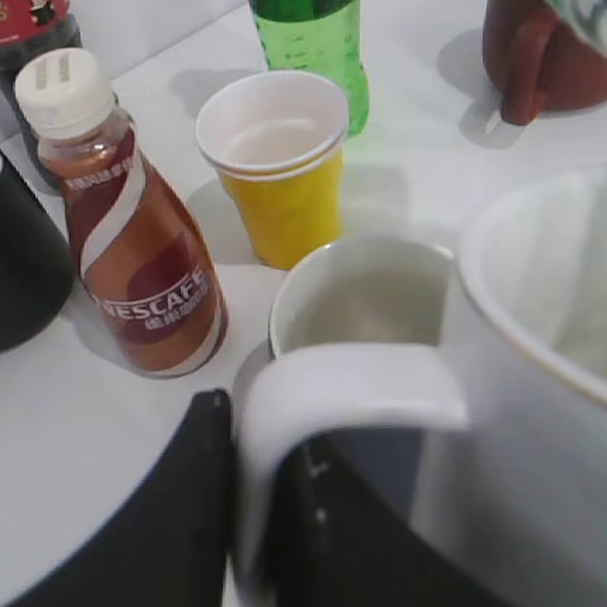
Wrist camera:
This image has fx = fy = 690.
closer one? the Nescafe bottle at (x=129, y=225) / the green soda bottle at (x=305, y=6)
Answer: Nescafe bottle
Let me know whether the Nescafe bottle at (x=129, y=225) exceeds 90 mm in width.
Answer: No
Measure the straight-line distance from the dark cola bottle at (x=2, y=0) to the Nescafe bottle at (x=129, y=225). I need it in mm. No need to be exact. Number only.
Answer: 152
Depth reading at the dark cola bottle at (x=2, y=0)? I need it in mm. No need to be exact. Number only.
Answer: 343
